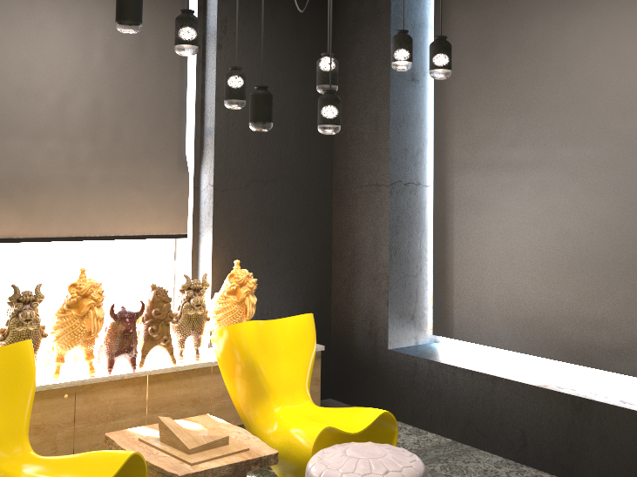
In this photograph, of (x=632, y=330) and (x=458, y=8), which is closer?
(x=632, y=330)

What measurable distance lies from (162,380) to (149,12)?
2573 mm

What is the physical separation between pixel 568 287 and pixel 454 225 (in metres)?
1.06

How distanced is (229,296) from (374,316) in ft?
4.06

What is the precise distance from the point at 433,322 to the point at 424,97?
1738 mm

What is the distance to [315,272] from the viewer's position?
20.4 feet

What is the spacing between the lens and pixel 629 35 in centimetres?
459

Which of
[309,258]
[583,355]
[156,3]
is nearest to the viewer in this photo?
[583,355]

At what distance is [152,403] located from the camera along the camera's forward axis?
501cm

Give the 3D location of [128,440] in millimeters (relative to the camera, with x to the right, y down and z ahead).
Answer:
(-1017, 1071, 4309)

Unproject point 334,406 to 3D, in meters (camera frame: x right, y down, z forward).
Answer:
(0.12, 1.29, 6.17)

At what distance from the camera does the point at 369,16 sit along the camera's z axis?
5869mm

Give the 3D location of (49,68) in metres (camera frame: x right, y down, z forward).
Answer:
(-1.79, -1.13, 5.07)

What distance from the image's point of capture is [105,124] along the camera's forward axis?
210 inches

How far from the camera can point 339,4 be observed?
242 inches

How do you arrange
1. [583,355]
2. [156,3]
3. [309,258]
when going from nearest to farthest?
[583,355], [156,3], [309,258]

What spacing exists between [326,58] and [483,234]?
2.02m

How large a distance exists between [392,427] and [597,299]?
1530 mm

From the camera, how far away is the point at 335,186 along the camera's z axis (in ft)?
20.5

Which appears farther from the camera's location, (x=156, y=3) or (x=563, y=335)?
(x=156, y=3)

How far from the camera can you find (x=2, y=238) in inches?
196

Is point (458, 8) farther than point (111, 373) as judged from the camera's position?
Yes

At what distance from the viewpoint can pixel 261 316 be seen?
19.5 feet
